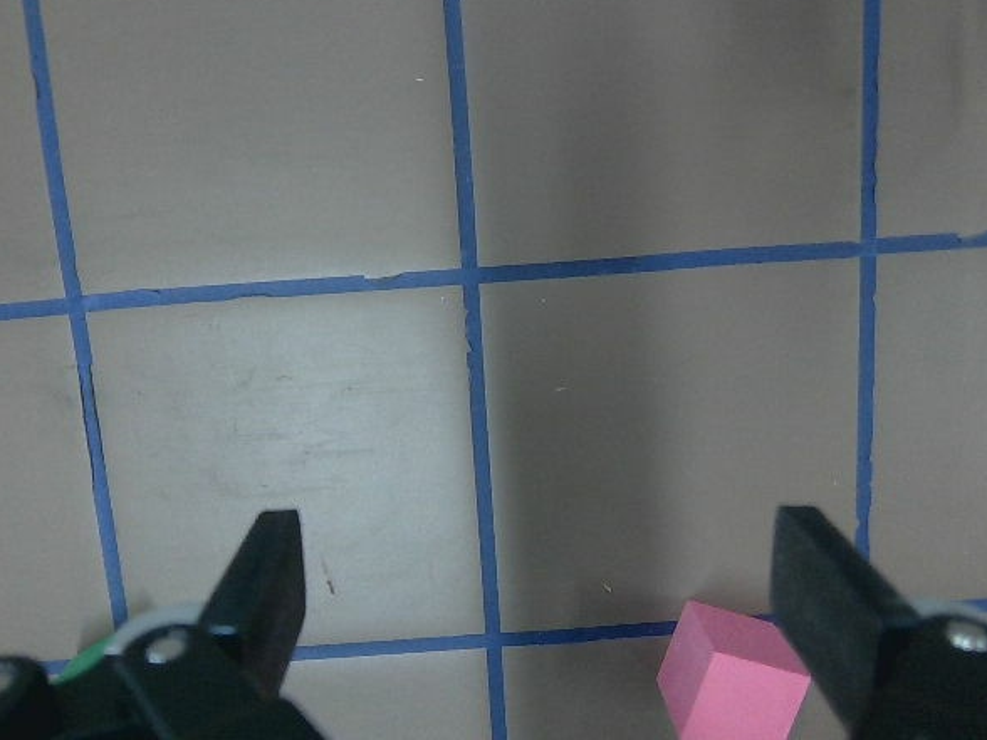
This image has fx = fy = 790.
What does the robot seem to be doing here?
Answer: The gripper seems to be moving over a taped grid, perhaps to pick up or place an object.
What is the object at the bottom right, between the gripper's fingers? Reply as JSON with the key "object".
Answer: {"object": "pink cube"}
To get my fingers lined up with the pink cube at (x=734, y=673), which way and how far do I move sideways?
Answer: Roughly 12.7 cm to the right.
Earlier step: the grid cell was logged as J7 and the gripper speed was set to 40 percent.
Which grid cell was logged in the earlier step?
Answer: The grid cell logged earlier was J7.
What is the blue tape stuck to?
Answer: a flat grey surface
